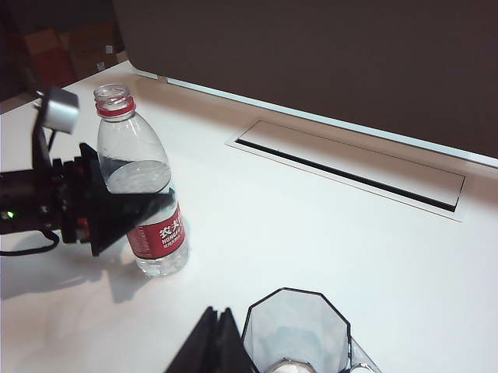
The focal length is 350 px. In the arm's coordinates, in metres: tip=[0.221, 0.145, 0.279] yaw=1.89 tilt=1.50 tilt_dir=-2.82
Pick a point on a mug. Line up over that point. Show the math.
Mug: pixel (296, 331)
Spot straight below the gripper: below the image
Error right in the image ≈ 0.043 m
Error up in the image ≈ 0.127 m
Image right, in the arm's axes = (cos(yaw), sin(yaw)) = (cos(1.89), sin(1.89)) = (-0.314, 0.949)
Image up, in the arm's axes = (-sin(yaw), cos(yaw)) = (-0.949, -0.314)
Move = error right × image right + error up × image up = 0.043 × (-0.314, 0.949) + 0.127 × (-0.949, -0.314) = (-0.134, 0.001) m
New position = tip + move = (0.221, 0.145) + (-0.134, 0.001) = (0.087, 0.146) m
Distance to move = √((-0.134)² + 0.001²) = 0.134 m
Lined up already (within 0.02 m)? 0.134 ≥ 0.02, so no
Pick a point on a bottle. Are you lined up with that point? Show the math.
Bottle: pixel (140, 186)
Spot straight below the gripper: below the image
Error right in the image ≈ -0.104 m
Error up in the image ≈ 0.212 m
Image right, in the arm's axes = (cos(yaw), sin(yaw)) = (cos(1.89), sin(1.89)) = (-0.314, 0.949)
Image up, in the arm's axes = (-sin(yaw), cos(yaw)) = (-0.949, -0.314)
Move = error right × image right + error up × image up = -0.104 × (-0.314, 0.949) + 0.212 × (-0.949, -0.314) = (-0.169, -0.165) m
New position = tip + move = (0.221, 0.145) + (-0.169, -0.165) = (0.052, -0.020) m
Distance to move = √((-0.169)² + (-0.165)²) = 0.236 m
Lined up (within 0.02 m)? 0.236 ≥ 0.02, so no
